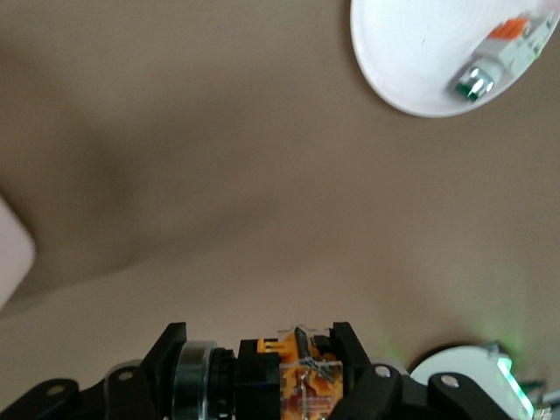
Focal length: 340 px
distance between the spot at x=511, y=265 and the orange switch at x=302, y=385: 44.2 cm
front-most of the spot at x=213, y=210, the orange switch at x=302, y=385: The orange switch at x=302, y=385
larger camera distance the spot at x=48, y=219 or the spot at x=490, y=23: The spot at x=48, y=219
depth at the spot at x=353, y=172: 36.4 cm
